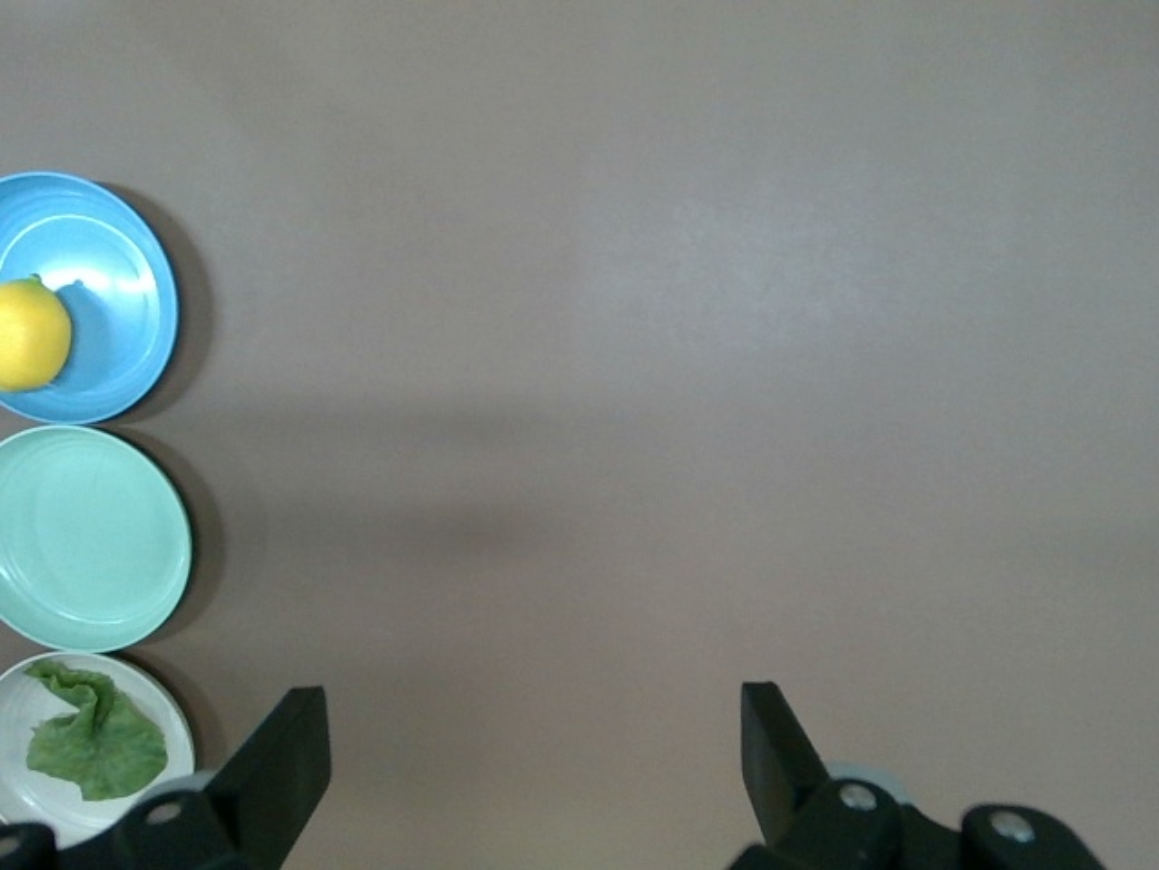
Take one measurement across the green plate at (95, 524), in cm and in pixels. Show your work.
Real size ~ 19.1 cm
Edge pixels: (95, 430), (95, 651)
Size in pixels = 651 - 430 = 221 px
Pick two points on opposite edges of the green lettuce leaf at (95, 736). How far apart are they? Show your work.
Real size ~ 11.4 cm
Edge pixels: (95, 674), (97, 800)
Size in pixels = sqrt((97 - 95)**2 + (800 - 674)**2) = 126 px
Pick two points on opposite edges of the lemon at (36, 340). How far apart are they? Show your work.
Real size ~ 8.6 cm
Edge pixels: (36, 276), (36, 386)
Size in pixels = 386 - 276 = 110 px
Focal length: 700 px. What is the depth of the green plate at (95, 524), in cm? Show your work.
Depth = focal length * real size / size in pixels = 700 * 19.1 / 221 = 60.5 cm
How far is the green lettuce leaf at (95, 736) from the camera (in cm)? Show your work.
Depth = focal length * real size / size in pixels = 700 * 11.4 / 126 = 63.3 cm
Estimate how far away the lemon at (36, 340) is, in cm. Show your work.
Depth = focal length * real size / size in pixels = 700 * 8.6 / 110 = 54.7 cm
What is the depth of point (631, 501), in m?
0.580
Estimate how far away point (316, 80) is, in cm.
54.1
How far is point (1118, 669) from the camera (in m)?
0.582
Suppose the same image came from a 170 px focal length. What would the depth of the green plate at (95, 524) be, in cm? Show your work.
Depth = focal length * real size / size in pixels = 170 * 19.1 / 221 = 14.7 cm
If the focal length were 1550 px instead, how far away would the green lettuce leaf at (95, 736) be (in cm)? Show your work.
Depth = focal length * real size / size in pixels = 1550 * 11.4 / 126 = 140.2 cm
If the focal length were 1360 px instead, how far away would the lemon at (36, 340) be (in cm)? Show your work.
Depth = focal length * real size / size in pixels = 1360 * 8.6 / 110 = 106.3 cm
